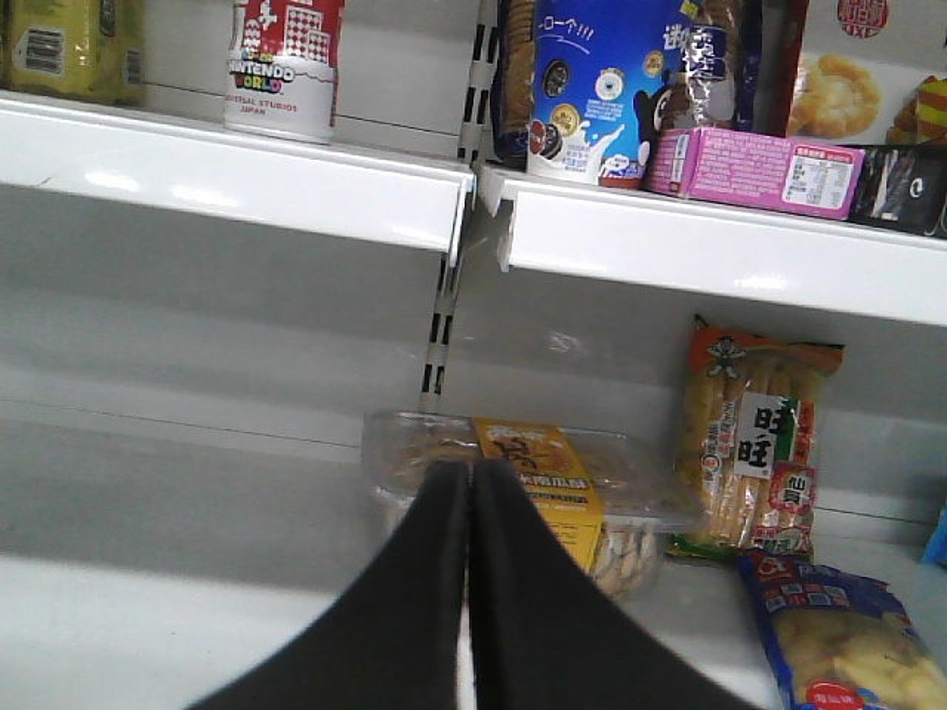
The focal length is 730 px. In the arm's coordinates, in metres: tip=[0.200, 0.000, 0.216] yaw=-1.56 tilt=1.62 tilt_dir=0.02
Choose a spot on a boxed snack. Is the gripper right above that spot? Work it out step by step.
Boxed snack: at (796, 176)
Going straight down, the gripper lands: below the image
Gap right in the image: about 0.155 m
Gap up in the image: about 0.257 m
Image right, in the arm's axes = (cos(yaw), sin(yaw)) = (cos(-1.56), sin(-1.56)) = (0.011, -1.000)
Image up, in the arm's axes = (-sin(yaw), cos(yaw)) = (1.000, 0.011)
Move = gap right * image right + gap up * image up = 0.155 * (0.011, -1.000) + 0.257 * (1.000, 0.011) = (0.259, -0.152) m
Goal = tip + move = (0.200, 0.000) + (0.259, -0.152) = (0.459, -0.152) m
Length of the move = sqrt(0.259^2 + (-0.152)^2) = 0.300 m
Lined up (within 0.02 m)? 0.300 >= 0.02, so no
